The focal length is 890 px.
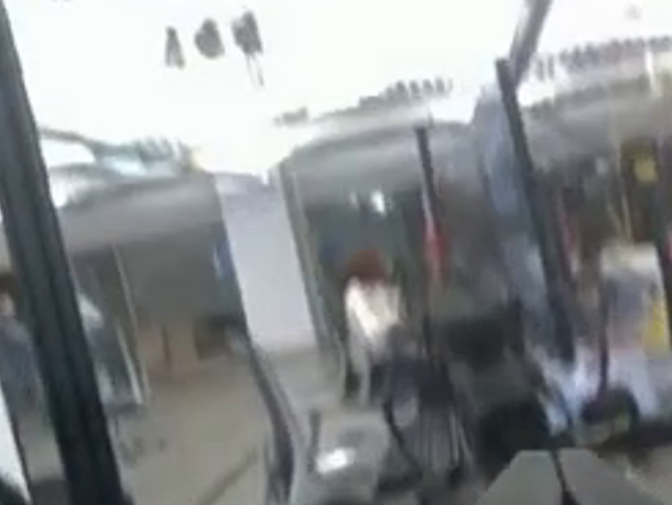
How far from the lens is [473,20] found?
3879 millimetres

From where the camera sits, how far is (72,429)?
78.4cm

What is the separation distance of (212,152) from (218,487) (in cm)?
147.0

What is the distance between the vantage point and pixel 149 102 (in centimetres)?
410.5

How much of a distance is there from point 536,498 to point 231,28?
4080 mm

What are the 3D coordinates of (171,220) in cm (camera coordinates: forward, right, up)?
(412.1, -71.0, 13.0)

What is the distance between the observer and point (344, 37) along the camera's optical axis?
396.7cm

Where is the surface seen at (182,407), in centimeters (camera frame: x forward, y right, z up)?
(406.7, -67.1, -69.9)

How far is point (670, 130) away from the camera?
3.995 m

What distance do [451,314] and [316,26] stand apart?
3425mm

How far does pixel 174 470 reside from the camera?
399.6cm

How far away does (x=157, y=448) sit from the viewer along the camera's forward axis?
4.044 metres

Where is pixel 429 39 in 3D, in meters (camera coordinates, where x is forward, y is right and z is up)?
(3.917, 0.417, 0.914)

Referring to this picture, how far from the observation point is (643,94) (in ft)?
13.136

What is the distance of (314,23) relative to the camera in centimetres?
397.6
